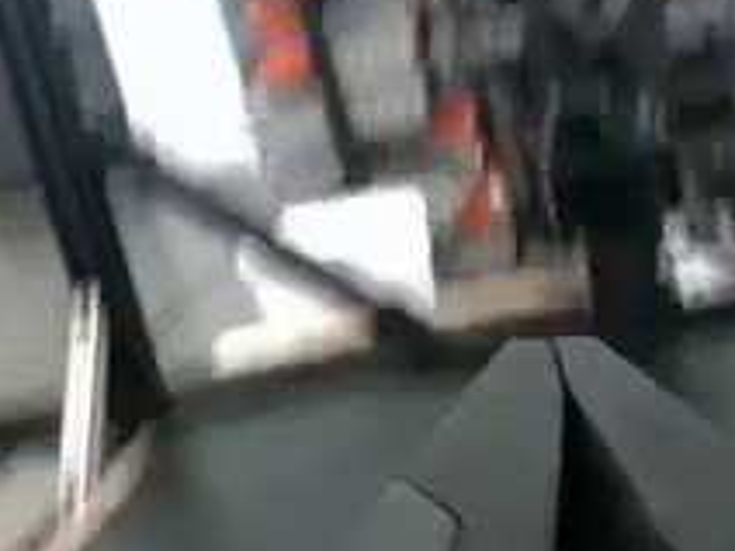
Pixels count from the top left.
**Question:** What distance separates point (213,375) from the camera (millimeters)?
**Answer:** roughly 844 mm

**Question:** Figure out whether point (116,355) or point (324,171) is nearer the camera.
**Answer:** point (116,355)

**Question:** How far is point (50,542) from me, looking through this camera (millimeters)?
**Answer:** roughly 687 mm

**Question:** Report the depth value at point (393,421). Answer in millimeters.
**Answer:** roughly 712 mm

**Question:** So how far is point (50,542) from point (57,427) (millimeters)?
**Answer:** roughly 171 mm

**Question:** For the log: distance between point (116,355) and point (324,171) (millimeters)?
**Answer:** roughly 2009 mm

